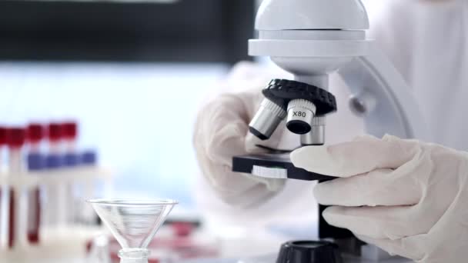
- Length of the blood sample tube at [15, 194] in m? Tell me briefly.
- Around 0.115 m, longest side.
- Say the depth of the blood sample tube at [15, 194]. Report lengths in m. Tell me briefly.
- Maybe 1.024 m.
